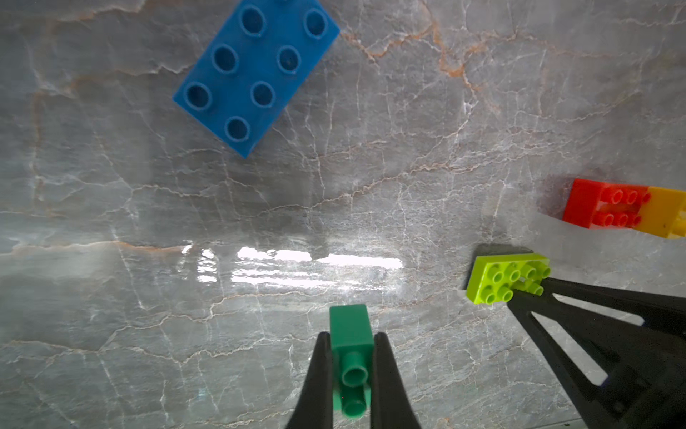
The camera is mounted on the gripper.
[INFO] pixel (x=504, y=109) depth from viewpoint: 146 mm
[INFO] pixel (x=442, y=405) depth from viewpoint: 215 mm
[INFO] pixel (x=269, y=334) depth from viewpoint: 148 mm
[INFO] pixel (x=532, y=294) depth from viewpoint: 163 mm
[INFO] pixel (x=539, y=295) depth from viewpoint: 175 mm
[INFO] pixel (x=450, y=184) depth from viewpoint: 151 mm
